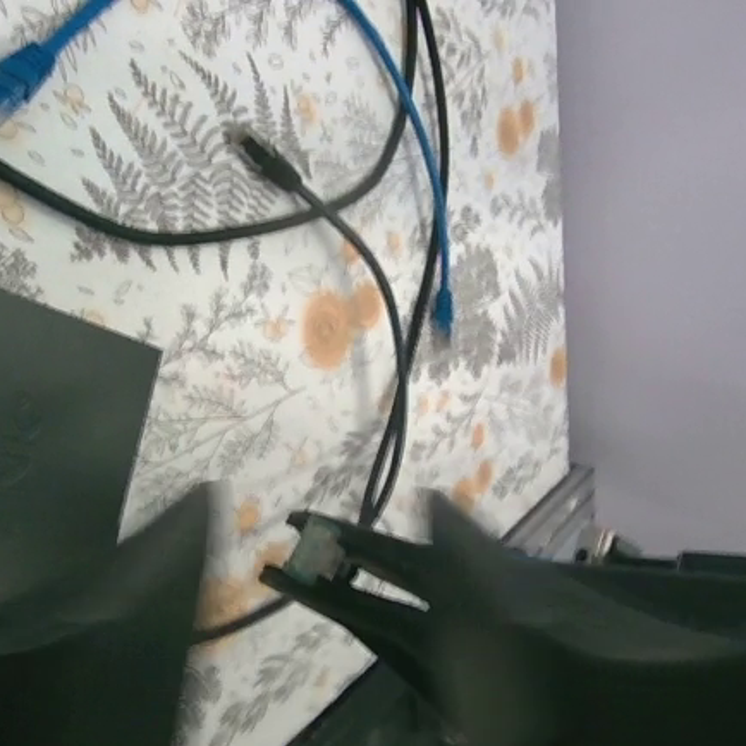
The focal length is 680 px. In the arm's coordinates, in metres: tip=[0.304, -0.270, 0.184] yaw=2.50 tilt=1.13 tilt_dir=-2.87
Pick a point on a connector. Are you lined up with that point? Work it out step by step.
Connector: pixel (18, 76)
Spot straight below the gripper: (8, 450)
Error right in the image ≈ 0.007 m
Error up in the image ≈ 0.129 m
Image right, in the arm's axes = (cos(yaw), sin(yaw)) = (cos(2.50), sin(2.50)) = (-0.801, 0.598)
Image up, in the arm's axes = (-sin(yaw), cos(yaw)) = (-0.598, -0.801)
Move = error right × image right + error up × image up = 0.007 × (-0.801, 0.598) + 0.129 × (-0.598, -0.801) = (-0.083, -0.099) m
Goal = tip + move = (0.304, -0.270) + (-0.083, -0.099) = (0.221, -0.369) m
Distance to move = √((-0.083)² + (-0.099)²) = 0.129 m
Lined up (within 0.02 m)? 0.129 ≥ 0.02, so no
